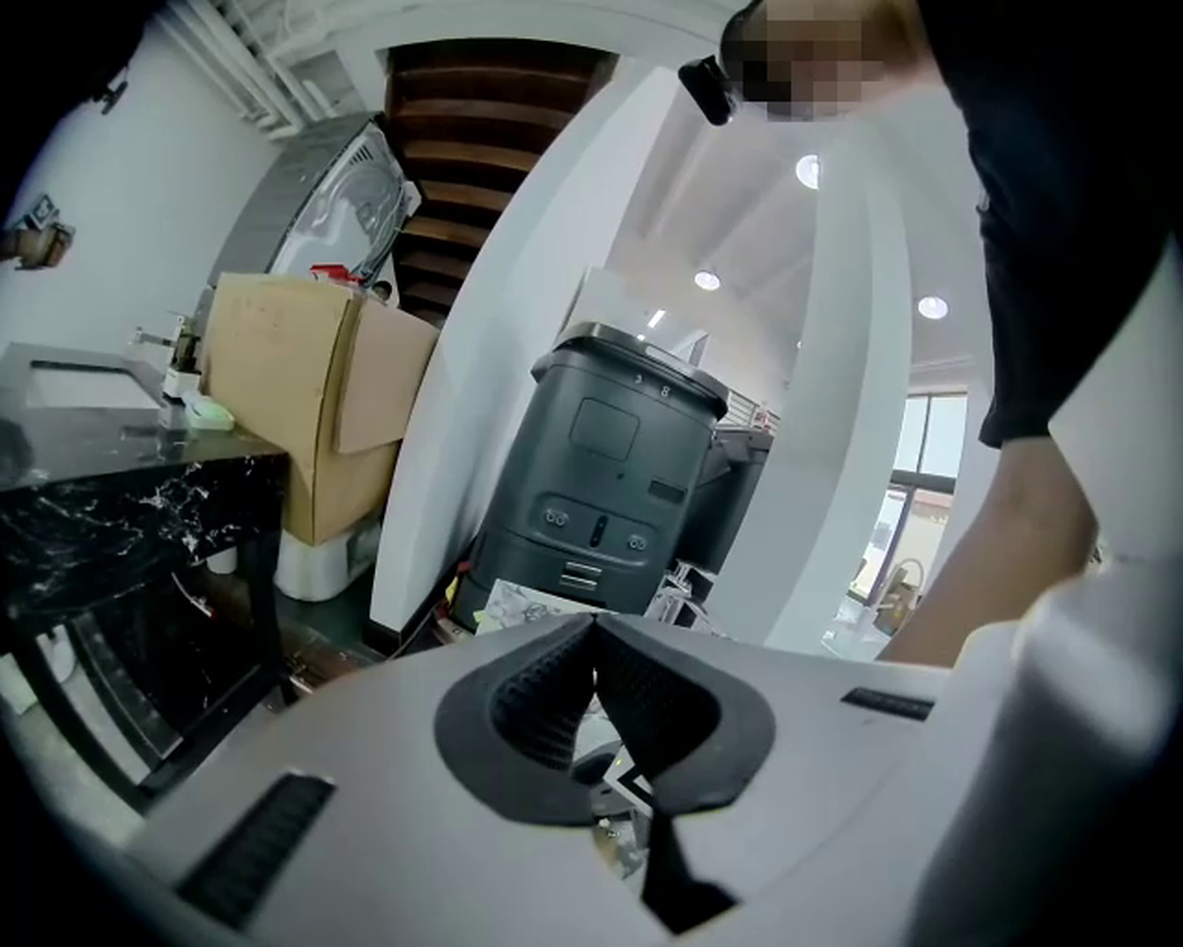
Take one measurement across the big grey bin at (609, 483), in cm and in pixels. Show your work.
Physical span ≈ 53.1 cm
Edges: (504, 464), (683, 529)
Span in pixels = √((683 - 504)² + (529 - 464)²) = 190 px
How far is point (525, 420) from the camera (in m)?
0.734
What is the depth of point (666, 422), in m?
0.712
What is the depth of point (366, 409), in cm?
40.4
